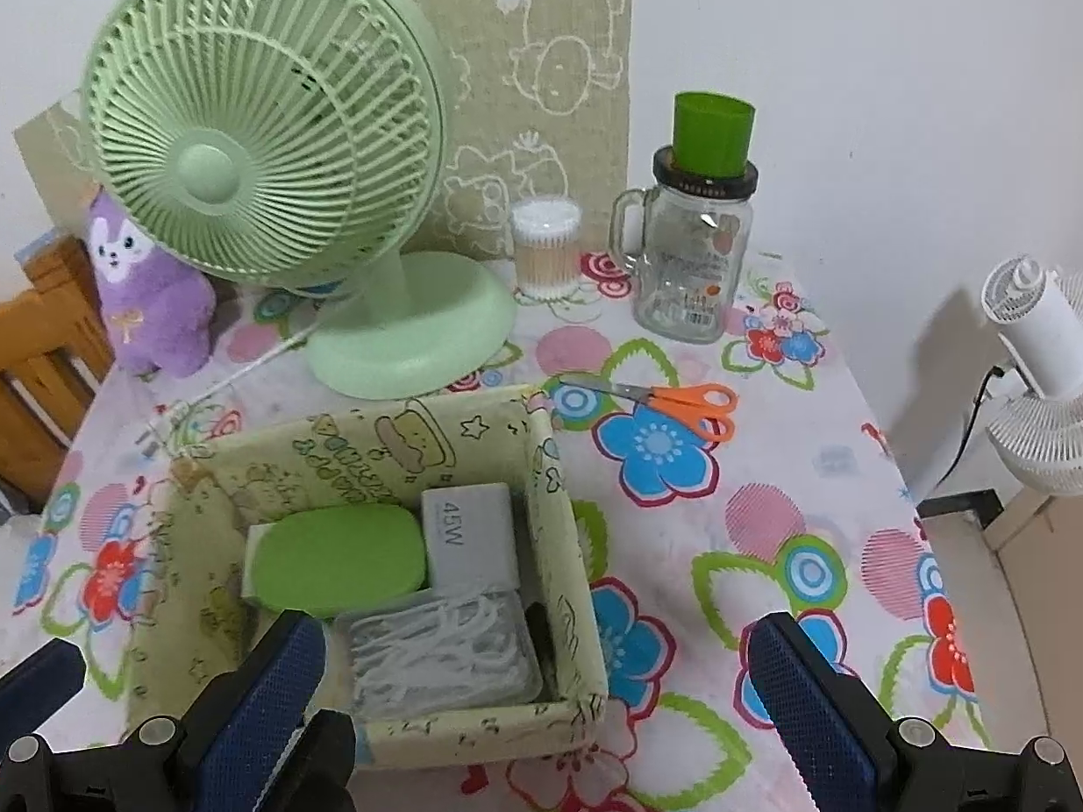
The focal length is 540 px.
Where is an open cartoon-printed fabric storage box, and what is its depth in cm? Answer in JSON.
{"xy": [570, 531], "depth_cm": 20.9}
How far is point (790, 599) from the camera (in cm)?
27.9
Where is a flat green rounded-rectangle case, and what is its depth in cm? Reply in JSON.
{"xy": [337, 558], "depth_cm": 25.8}
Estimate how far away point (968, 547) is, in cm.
102.7
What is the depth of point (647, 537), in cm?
30.9
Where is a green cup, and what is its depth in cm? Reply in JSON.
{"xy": [714, 137], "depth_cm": 27.2}
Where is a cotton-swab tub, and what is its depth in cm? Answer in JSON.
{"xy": [546, 246], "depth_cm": 39.7}
